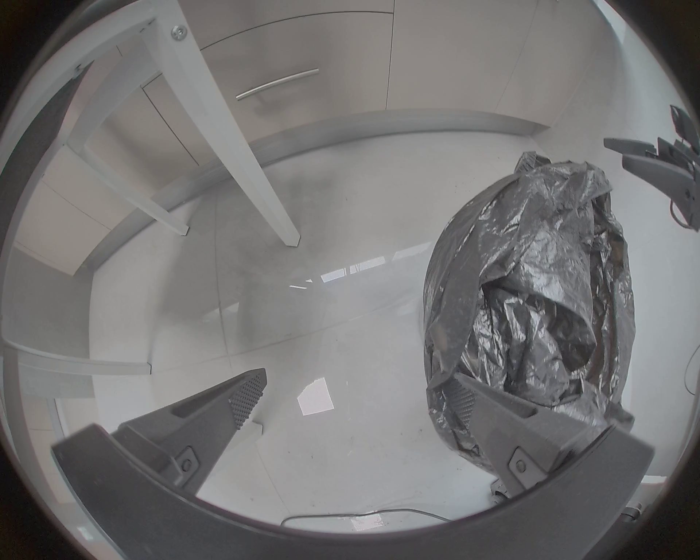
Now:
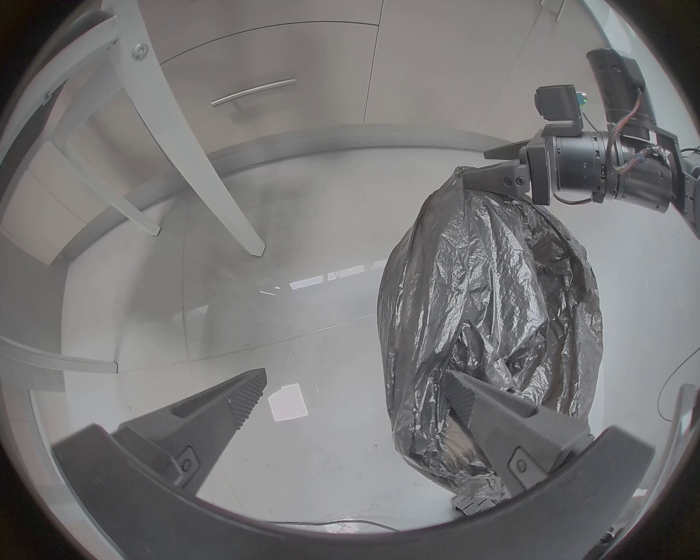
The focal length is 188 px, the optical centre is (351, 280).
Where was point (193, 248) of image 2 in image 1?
[225, 244]
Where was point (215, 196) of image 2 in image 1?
[254, 184]
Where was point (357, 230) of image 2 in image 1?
[390, 216]
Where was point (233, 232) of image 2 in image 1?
[271, 222]
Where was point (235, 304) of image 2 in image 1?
[274, 295]
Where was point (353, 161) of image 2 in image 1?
[377, 149]
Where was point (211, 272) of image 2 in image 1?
[246, 266]
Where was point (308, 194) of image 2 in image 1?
[337, 183]
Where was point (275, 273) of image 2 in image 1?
[313, 262]
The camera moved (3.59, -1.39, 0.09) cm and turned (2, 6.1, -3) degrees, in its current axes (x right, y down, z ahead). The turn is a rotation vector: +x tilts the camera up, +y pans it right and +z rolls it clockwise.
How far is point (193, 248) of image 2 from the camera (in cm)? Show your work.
In image 1: (225, 244)
Lens distortion: too large to triangulate
Estimated depth ~ 34.8 cm
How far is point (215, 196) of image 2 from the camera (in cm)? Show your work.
In image 1: (254, 184)
Lens distortion: too large to triangulate
Estimated depth ~ 19.1 cm
